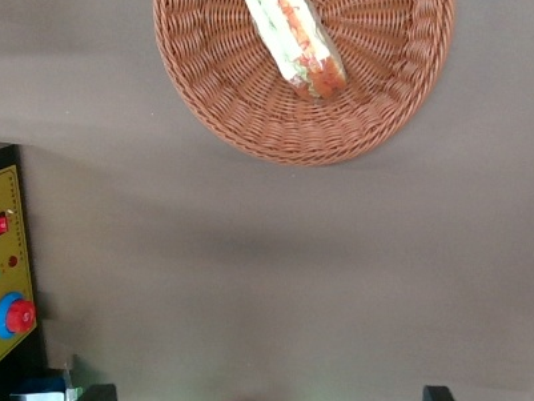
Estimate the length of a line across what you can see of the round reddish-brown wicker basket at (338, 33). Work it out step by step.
Real size: about 29.1 cm
Opposite edges: (156, 33), (452, 33)
Apparent size = 452 - 156 = 296 px
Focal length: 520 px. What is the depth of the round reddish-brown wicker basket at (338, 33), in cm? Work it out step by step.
Distance from the camera = focal length * real size / apparent size = 520 * 29.1 / 296 = 51.1 cm
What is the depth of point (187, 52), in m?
0.541
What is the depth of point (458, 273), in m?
0.641
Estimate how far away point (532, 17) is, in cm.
53.1
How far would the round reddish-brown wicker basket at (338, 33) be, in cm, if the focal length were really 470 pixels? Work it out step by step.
Distance from the camera = focal length * real size / apparent size = 470 * 29.1 / 296 = 46.2 cm
